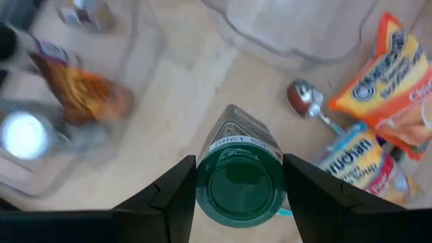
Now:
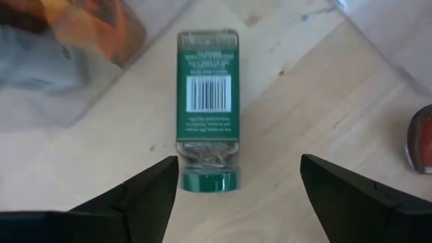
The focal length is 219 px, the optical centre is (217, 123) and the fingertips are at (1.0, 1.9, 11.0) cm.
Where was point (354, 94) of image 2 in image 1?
[259, 86]
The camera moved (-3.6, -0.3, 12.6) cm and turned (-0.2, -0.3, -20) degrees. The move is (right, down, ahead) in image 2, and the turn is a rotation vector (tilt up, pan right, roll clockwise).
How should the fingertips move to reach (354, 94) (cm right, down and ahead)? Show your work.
Match in image 1: (259, 86)
Lens distortion: small
Corrected for the turn = (259, 86) rotated by (0.2, 0.3, 20) degrees = (270, 102)
Shift in x = 270 - 354 = -84 px
Pixels from centre = 270 - 217 = 53 px
Depth = (focal length * move right - pixels from centre * move ahead) / shift = (219 * (-3.6) - 53 * 12.6) / (-84) = (-788.4 - 667.8) / (-84) = -1456.2 / (-84) = 17.3 cm
Right of the camera = (x - centre x) * depth / focal length = (354 - 217) * 17.3 / 219 = 10.8 cm
Down from the camera = (y - centre y) * depth / focal length = (94 - 123) * 17.3 / 219 = -2.3 cm
From the fingertips = (right, down, depth) - fingertips = (10.8, -2.3, 17.3) - (1.0, 1.9, 11.0) = (9.8, -4.2, 6.3) cm
Would closing now pinch that exact spot? no
